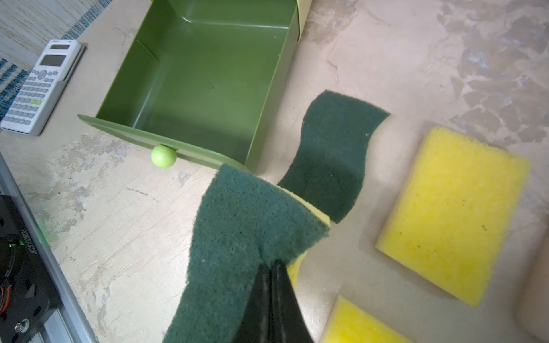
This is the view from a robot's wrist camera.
Is the point at (341, 207) nearer to the camera than the green-topped yellow sponge, or the other way round? Return JSON.

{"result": "green-topped yellow sponge"}

